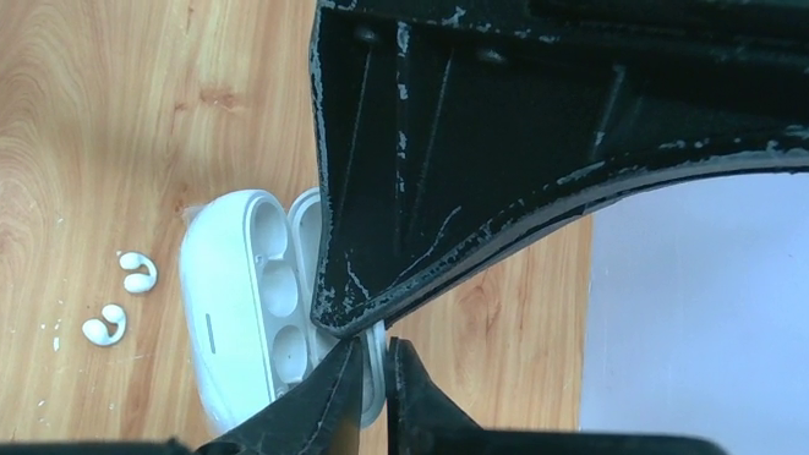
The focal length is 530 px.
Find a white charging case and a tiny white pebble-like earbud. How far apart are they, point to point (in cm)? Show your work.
White charging case: at (249, 253), depth ≈ 13.1 cm
Tiny white pebble-like earbud: at (141, 281), depth ≈ 35.9 cm
Difference in the image plane ≈ 13.5 cm
Depth difference = 35.9 − 13.1 = 22.8 cm
Straight-line distance = √(difference in the image plane² + depth difference²) = √(13.5² + 22.8²) = 26.5 cm
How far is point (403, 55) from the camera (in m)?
0.097
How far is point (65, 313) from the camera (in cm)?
34.1
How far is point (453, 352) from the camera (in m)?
0.493
